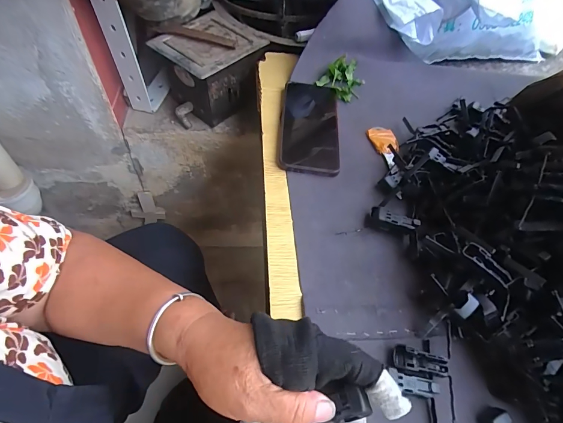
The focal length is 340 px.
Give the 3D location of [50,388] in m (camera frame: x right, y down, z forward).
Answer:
(-0.157, 0.120, 0.227)

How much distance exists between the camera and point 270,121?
470 mm

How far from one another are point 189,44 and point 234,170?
22.9 centimetres

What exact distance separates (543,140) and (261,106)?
33.9cm

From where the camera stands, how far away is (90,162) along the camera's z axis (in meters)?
0.611

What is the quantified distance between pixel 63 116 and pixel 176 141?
170 millimetres

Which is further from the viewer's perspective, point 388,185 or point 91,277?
point 388,185

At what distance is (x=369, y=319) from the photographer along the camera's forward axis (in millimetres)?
327

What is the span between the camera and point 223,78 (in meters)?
0.523

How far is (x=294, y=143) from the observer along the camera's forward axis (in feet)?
2.730

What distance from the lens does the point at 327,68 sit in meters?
0.530

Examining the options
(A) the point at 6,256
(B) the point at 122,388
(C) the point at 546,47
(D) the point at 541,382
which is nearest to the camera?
(A) the point at 6,256

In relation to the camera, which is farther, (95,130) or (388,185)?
(95,130)

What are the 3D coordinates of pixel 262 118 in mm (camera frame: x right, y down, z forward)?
(-27, -130, 475)

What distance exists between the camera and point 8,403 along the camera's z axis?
0.202 m

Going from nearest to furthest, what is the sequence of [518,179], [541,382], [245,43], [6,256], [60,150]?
[6,256] → [541,382] → [518,179] → [245,43] → [60,150]

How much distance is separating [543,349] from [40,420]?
369 millimetres

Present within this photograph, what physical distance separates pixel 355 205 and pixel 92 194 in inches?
21.66

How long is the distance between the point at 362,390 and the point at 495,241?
0.679ft

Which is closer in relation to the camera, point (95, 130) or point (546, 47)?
point (95, 130)

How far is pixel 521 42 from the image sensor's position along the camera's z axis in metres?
0.738

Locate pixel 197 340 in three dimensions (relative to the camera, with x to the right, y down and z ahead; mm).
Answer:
(-57, 89, 231)

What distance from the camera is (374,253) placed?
1.229 feet
